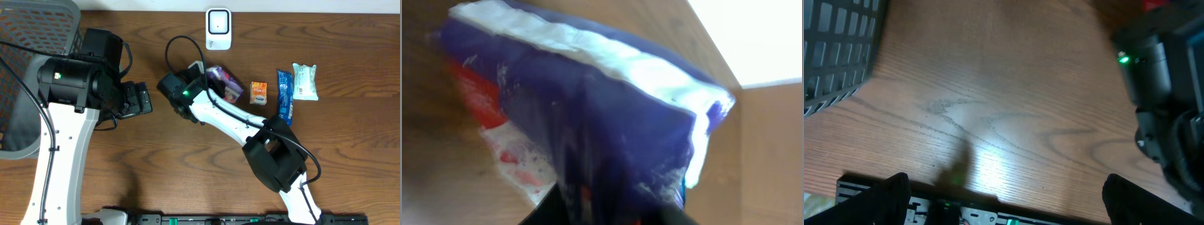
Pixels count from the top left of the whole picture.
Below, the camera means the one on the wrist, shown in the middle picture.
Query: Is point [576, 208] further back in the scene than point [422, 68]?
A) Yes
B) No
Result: B
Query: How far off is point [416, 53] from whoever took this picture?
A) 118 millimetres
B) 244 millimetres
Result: A
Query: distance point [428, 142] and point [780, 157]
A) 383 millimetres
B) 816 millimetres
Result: B
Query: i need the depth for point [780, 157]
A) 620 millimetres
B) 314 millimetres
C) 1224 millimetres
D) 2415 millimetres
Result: A
